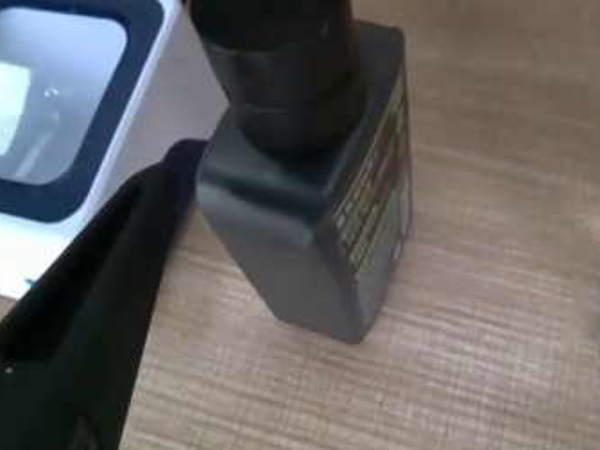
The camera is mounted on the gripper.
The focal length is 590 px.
<question>I'd like the distance from the camera to point (289, 22). I need it in inches.</question>
<answer>4.2</answer>
<question>Compare point (300, 11) with point (581, 312): which one is closer to the camera?</question>
<answer>point (300, 11)</answer>
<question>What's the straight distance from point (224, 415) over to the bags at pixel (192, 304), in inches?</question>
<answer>Bags not found.</answer>
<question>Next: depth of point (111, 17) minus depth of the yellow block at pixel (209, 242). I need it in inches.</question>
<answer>Not found.</answer>
